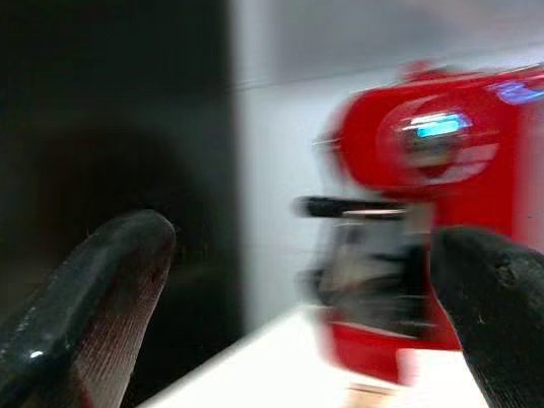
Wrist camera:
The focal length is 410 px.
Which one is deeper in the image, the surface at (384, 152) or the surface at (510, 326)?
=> The surface at (384, 152) is more distant.
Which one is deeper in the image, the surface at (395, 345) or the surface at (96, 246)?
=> The surface at (395, 345) is more distant.
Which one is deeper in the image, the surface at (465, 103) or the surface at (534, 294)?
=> The surface at (465, 103) is more distant.
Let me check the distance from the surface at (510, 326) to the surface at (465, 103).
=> About 28.2 cm, straight-line.
